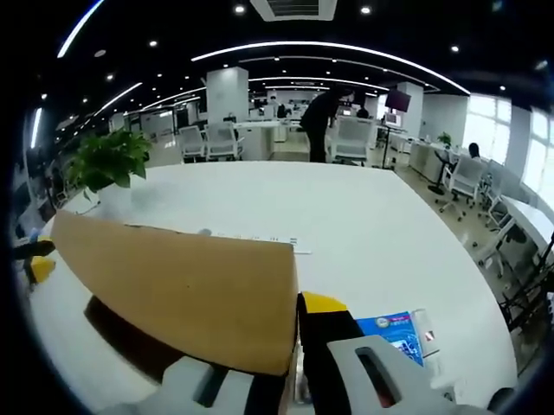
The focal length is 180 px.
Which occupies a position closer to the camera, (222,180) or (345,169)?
(222,180)

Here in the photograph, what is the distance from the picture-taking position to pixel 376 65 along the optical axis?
3.377 m

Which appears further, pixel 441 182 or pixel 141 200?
pixel 441 182

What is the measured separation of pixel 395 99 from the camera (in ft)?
7.692

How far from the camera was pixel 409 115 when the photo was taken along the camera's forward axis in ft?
13.698

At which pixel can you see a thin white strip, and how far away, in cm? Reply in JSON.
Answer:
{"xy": [302, 252], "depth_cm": 36.3}

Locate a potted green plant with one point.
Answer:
[108, 164]

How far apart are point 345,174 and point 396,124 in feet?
9.574

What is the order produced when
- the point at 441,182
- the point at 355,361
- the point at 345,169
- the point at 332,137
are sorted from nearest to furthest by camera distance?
the point at 355,361
the point at 345,169
the point at 332,137
the point at 441,182

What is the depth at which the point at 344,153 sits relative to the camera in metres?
2.118

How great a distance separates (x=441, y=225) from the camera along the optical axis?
43.6 centimetres

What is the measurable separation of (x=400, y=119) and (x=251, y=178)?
329.1 centimetres

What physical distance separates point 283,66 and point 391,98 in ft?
12.611

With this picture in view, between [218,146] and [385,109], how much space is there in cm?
296.1

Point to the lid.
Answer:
[181, 294]

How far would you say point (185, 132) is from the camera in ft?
8.163

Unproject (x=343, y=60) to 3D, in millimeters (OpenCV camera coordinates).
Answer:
(1387, -3990, 3454)

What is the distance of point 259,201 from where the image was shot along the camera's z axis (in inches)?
21.32

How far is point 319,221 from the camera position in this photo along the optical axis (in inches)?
17.84

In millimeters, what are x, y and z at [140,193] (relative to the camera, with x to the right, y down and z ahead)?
(-670, -79, 612)
